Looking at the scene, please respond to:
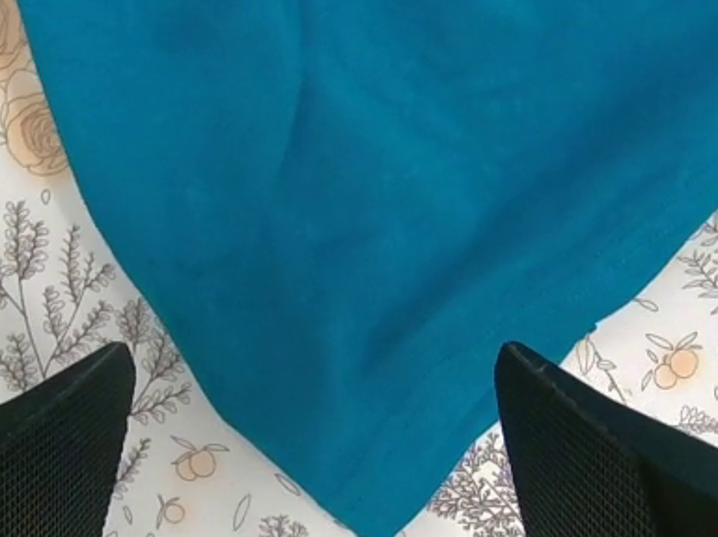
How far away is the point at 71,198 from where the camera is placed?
233 millimetres

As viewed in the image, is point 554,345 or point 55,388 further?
point 554,345

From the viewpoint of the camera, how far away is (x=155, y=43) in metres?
0.20

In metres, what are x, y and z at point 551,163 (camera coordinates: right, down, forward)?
(0.060, -0.033, 0.232)

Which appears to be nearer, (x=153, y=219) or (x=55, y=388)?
(x=55, y=388)

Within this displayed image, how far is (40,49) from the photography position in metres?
0.19

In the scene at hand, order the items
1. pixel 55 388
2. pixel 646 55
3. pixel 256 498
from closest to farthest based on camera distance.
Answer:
pixel 55 388 < pixel 646 55 < pixel 256 498

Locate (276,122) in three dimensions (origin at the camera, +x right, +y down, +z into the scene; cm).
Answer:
(-2.3, -4.2, 20.7)

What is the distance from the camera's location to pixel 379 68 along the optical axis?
23.1 cm

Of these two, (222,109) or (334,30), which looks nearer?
(222,109)

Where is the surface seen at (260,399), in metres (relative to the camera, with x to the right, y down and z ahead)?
(-0.031, 0.041, 0.230)

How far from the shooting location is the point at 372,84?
0.23 meters

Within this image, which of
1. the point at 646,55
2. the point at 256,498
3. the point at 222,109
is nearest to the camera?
the point at 222,109

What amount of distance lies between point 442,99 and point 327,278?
67 millimetres

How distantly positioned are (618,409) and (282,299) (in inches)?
5.43

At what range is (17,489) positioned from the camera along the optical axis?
9.2 cm

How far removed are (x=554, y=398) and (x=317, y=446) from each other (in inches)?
5.17

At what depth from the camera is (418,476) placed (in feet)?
0.78

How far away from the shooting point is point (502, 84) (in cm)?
23.3

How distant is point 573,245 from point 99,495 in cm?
15.3

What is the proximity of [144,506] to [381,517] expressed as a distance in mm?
81

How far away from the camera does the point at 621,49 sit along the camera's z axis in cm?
22.9

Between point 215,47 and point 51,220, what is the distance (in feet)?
0.27
